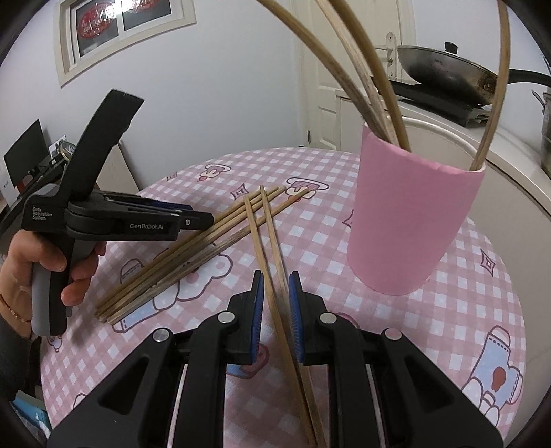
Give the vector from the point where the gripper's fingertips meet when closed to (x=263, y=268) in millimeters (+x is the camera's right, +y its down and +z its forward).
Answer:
(-10, -1, 40)

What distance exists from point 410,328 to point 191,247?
0.200 m

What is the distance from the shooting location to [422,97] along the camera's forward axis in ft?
0.951

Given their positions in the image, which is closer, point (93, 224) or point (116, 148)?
point (93, 224)

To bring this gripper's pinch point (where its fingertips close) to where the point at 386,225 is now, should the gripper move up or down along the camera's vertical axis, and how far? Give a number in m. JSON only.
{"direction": "up", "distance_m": 0.036}

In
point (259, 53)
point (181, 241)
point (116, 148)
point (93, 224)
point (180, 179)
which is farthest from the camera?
point (259, 53)

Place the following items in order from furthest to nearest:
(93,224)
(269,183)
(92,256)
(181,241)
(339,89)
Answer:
(339,89)
(269,183)
(181,241)
(92,256)
(93,224)

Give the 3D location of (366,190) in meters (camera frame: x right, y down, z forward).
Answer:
(0.052, -0.020, 0.112)

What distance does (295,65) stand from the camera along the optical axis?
123.8 cm

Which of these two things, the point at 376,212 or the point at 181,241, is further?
the point at 181,241

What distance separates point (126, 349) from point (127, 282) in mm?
71

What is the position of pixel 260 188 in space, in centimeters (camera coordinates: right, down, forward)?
(-1.7, -4.3, 24.8)

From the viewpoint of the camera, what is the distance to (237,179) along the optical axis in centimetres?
28.5

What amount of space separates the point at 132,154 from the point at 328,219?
1519mm

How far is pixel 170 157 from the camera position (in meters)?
1.343

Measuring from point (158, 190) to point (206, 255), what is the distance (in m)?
0.183

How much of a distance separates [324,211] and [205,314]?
0.486 ft

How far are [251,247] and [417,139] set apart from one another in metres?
0.166

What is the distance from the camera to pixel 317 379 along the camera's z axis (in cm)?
10.4

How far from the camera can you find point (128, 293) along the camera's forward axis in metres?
0.161

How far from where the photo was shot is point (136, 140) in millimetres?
1152

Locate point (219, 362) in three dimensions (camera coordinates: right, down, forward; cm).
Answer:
(-1.7, 4.3, 5.5)

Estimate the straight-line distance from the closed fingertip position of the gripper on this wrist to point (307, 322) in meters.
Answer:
0.052

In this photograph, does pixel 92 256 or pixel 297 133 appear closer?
pixel 92 256

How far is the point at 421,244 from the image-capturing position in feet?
0.323

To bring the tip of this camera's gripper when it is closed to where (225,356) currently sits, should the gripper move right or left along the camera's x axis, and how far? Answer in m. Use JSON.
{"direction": "left", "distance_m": 0.018}

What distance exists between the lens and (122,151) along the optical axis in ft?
3.747
